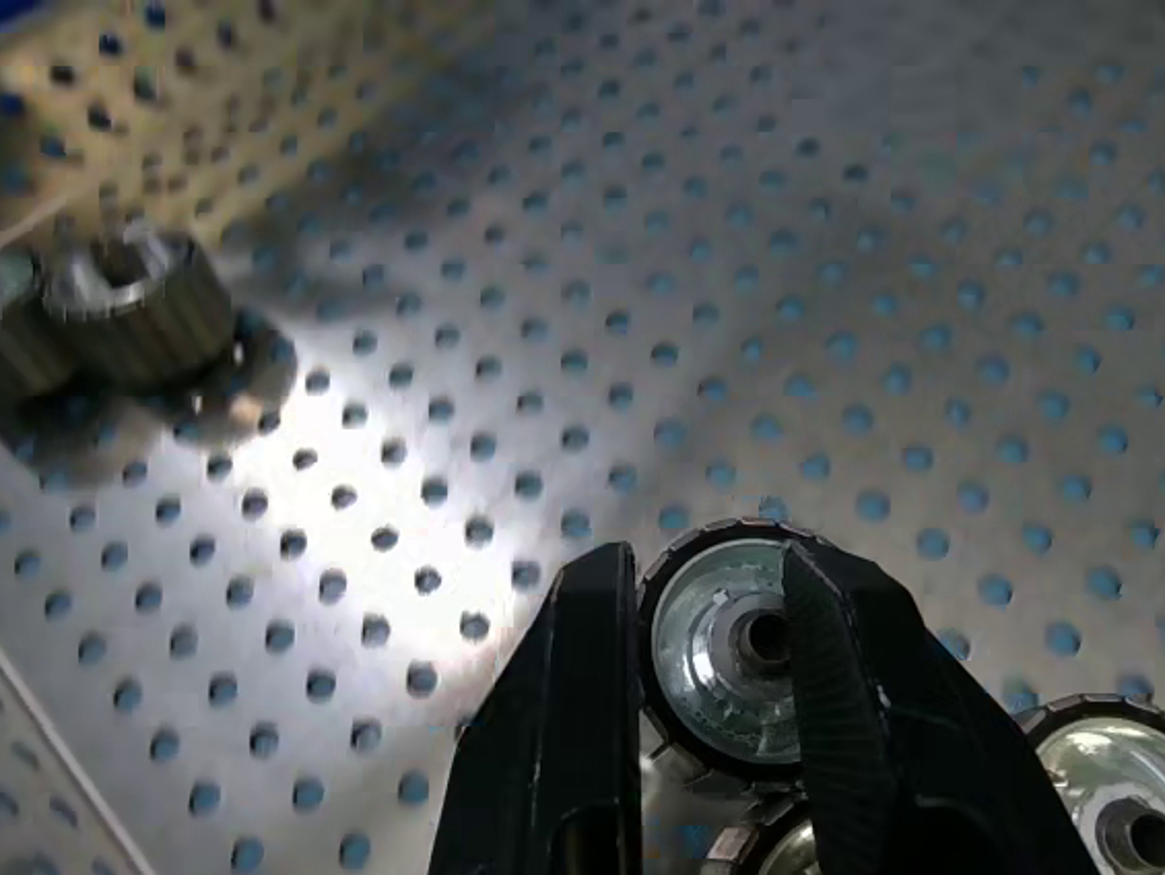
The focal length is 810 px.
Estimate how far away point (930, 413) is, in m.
0.18
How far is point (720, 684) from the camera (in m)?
0.11
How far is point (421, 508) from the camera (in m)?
0.18
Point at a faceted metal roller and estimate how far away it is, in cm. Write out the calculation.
Location: (139, 304)
Opposite edges: (103, 240), (179, 379)
Span in the image = sqrt((179 - 103)**2 + (379 - 240)**2) = 158 px
Real span ~ 3.5 cm
Depth = focal length * real span / span in the image = 810 * 3.5 / 158 = 17.9 cm
